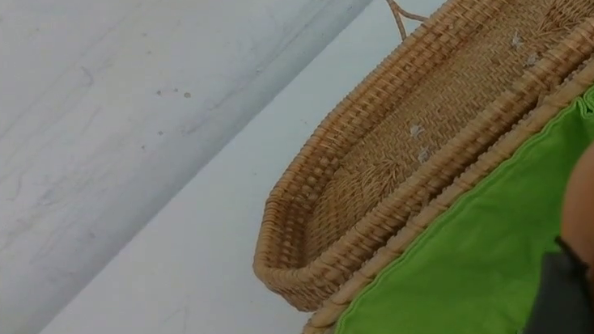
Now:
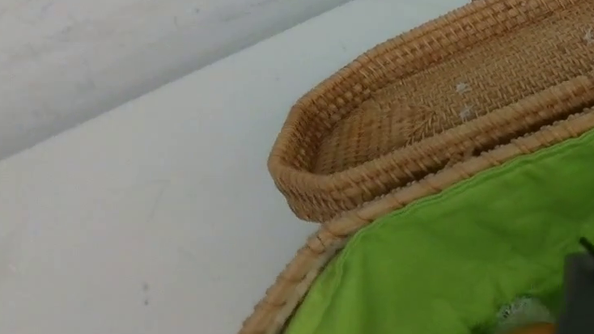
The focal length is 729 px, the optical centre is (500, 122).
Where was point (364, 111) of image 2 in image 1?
[337, 181]
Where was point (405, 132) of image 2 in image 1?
[375, 192]
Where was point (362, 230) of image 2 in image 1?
[343, 315]
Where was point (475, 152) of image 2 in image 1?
[429, 199]
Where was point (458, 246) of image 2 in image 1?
[446, 292]
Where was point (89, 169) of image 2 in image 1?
[113, 317]
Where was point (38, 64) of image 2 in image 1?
[35, 235]
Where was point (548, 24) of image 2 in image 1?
[476, 40]
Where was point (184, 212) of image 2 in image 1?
[210, 329]
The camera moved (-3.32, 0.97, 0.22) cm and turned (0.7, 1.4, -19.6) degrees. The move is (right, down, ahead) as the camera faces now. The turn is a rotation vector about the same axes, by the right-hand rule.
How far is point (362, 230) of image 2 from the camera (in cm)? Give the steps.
Same point in image 1: (343, 315)
Lens distortion: small
With the camera's turn undone = (343, 315) rotated by (-0.7, -1.4, 19.6) degrees = (266, 258)
Parallax in x = 266 - 362 = -96 px
Pixels from centre = 266 - 500 = -234 px
Depth = (focal length * move right - pixels from centre * move ahead) / parallax = (729 * (-3.32) - (-234) * 0.22) / (-96) = (-2420.28 - (-51.48)) / (-96) = -2368.8 / (-96) = 24.7 cm
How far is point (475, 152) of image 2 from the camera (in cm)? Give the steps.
Same point in image 1: (429, 199)
Lens distortion: small
With the camera's turn undone = (429, 199) rotated by (-0.7, -1.4, 19.6) degrees = (388, 177)
Parallax in x = 388 - 475 = -87 px
Pixels from centre = 388 - 500 = -112 px
Depth = (focal length * move right - pixels from centre * move ahead) / parallax = (729 * (-3.32) - (-112) * 0.22) / (-87) = (-2420.28 - (-24.64)) / (-87) = -2395.64 / (-87) = 27.5 cm
